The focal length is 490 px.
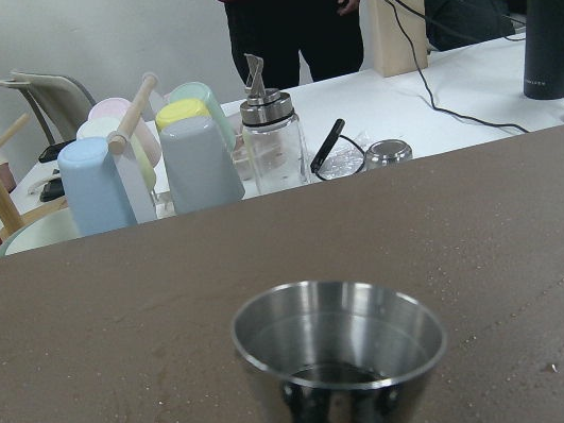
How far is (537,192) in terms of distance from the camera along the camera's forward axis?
0.36 meters

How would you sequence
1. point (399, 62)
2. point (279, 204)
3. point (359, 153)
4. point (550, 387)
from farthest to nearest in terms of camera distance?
point (399, 62) → point (359, 153) → point (279, 204) → point (550, 387)

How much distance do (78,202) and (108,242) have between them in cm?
8.0

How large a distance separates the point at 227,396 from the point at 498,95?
73.2 centimetres

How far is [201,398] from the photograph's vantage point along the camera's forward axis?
0.845 feet

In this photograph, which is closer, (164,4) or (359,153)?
(359,153)

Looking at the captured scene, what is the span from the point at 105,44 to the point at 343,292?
2.17 metres

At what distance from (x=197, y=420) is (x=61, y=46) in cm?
217.7

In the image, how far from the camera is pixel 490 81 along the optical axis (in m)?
0.87

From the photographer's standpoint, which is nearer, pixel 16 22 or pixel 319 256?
pixel 319 256

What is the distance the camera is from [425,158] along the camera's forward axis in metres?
0.44

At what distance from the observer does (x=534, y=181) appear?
37.0 centimetres

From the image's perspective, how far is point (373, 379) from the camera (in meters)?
0.20

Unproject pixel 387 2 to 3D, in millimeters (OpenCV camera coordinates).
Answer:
(199, -395, 942)

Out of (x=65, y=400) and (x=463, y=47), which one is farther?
(x=463, y=47)

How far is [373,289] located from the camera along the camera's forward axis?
20.6 centimetres

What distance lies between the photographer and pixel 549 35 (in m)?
0.71

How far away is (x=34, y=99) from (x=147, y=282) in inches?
42.54

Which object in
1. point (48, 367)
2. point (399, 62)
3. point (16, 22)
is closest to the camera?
point (48, 367)

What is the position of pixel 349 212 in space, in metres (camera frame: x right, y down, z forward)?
(0.053, 0.000, 0.387)

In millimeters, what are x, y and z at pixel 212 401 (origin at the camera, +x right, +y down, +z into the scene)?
(-36, 98, 254)

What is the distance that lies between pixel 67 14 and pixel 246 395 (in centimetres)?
216.3

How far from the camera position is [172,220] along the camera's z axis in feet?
1.43
